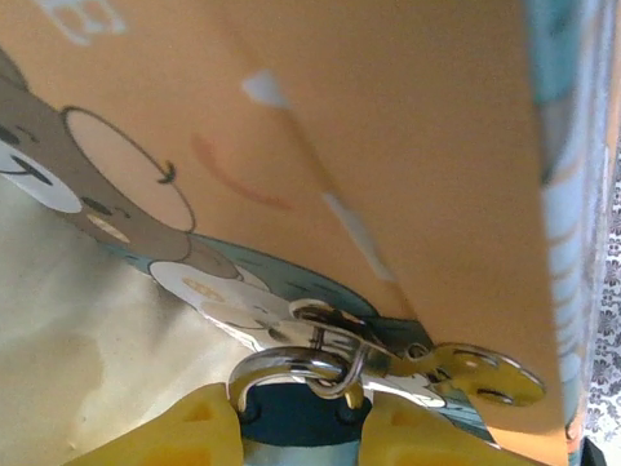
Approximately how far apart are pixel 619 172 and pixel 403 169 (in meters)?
0.660

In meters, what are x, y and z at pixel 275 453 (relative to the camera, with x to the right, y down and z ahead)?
(-0.006, 0.036, 0.082)

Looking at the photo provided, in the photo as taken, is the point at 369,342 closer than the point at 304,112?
No

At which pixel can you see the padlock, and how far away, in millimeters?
(296, 434), 82 millimeters

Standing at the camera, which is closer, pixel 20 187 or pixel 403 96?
pixel 403 96

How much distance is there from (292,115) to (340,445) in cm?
6.3

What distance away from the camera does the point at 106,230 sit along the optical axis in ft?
0.253

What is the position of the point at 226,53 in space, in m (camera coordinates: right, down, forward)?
(-0.005, -0.012, 0.033)

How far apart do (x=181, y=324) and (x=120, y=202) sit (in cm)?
4.9

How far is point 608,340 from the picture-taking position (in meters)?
0.600

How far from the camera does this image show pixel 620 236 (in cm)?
59.3

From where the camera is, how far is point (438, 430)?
76 millimetres

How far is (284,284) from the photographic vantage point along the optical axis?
67 millimetres

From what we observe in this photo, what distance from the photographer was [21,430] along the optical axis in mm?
77

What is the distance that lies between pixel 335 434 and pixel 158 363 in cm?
3.9

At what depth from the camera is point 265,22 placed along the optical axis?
3.0 cm

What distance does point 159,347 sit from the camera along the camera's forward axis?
101mm

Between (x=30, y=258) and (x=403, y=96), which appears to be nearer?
(x=403, y=96)
